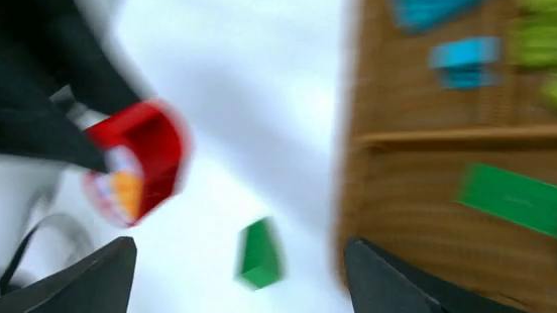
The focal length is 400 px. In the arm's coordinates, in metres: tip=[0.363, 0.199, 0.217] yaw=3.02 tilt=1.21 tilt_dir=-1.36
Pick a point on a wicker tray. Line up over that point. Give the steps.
Wicker tray: pixel (417, 133)
Going straight down, the gripper lands at: (426, 261)
Gap right in the image ≈ 0.022 m, after correcting for the viewing angle (in raw pixels, the point is left of the landing spot)
Gap up in the image ≈ 0.085 m
Image right, in the arm's axes = (cos(yaw), sin(yaw)) = (cos(3.02), sin(3.02)) = (-0.993, 0.121)
Image up, in the arm's axes = (-sin(yaw), cos(yaw)) = (-0.121, -0.993)
Move = gap right · image right + gap up · image up = 0.022 · (-0.993, 0.121) + 0.085 · (-0.121, -0.993) = (-0.032, -0.082) m
New position = tip + move = (0.363, 0.199) + (-0.032, -0.082) = (0.331, 0.117) m
Distance to move = √((-0.032)² + (-0.082)²) = 0.088 m
Already lined up (within 0.02 m)? 0.088 ≥ 0.02, so no
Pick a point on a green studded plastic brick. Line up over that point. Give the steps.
Green studded plastic brick: pixel (525, 201)
Going straight down, the gripper lands at: (426, 261)
Gap right in the image ≈ 0.073 m
Gap up in the image ≈ 0.036 m
Image right, in the arm's axes = (cos(yaw), sin(yaw)) = (cos(3.02), sin(3.02)) = (-0.993, 0.121)
Image up, in the arm's axes = (-sin(yaw), cos(yaw)) = (-0.121, -0.993)
Move = gap right · image right + gap up · image up = 0.073 · (-0.993, 0.121) + 0.036 · (-0.121, -0.993) = (-0.077, -0.027) m
New position = tip + move = (0.363, 0.199) + (-0.077, -0.027) = (0.286, 0.172) m
Distance to move = √((-0.077)² + (-0.027)²) = 0.082 m
Already lined up (within 0.02 m)? 0.082 ≥ 0.02, so no
